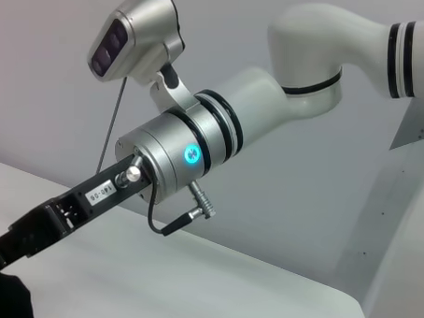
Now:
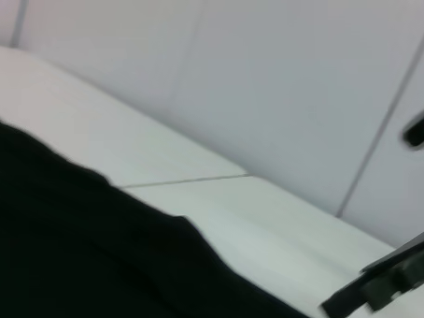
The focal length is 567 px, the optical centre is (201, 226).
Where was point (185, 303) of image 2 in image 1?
out of view
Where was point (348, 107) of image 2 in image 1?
[81, 67]
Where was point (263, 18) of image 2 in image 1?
out of view
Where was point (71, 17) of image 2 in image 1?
out of view
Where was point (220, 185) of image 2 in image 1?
out of view
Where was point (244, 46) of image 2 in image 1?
out of view
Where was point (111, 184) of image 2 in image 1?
out of view
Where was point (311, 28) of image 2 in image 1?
out of view
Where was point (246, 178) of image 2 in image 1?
out of view
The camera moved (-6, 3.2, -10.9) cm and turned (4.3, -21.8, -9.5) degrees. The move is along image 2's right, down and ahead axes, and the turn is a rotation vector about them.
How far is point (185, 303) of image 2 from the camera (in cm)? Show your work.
In image 1: out of view, so can't triangulate
Depth by eye ≈ 47.3 cm
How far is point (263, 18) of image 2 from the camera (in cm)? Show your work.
In image 1: out of view, so can't triangulate
Depth by eye ≈ 94.7 cm
